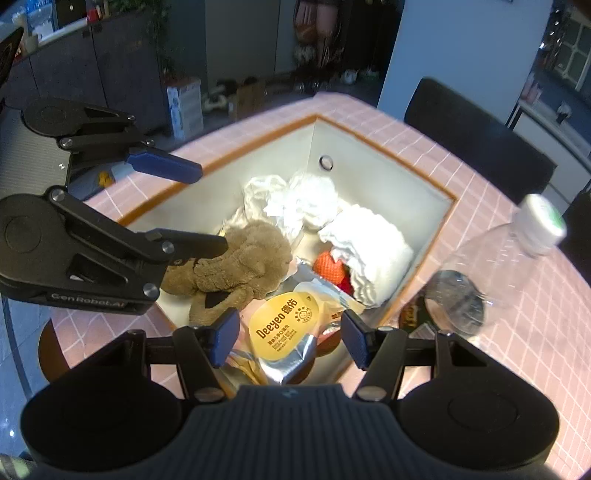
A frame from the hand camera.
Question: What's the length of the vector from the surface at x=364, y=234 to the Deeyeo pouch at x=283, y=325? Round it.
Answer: ~15 cm.

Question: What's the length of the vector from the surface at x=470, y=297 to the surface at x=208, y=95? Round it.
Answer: ~212 cm.

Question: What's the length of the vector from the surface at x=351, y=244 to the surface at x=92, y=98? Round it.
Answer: ~167 cm.

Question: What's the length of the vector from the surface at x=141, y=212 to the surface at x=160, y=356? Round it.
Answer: ~18 cm.

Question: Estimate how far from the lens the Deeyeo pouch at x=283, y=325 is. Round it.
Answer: ~22 cm.

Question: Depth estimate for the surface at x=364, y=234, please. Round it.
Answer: ~31 cm.

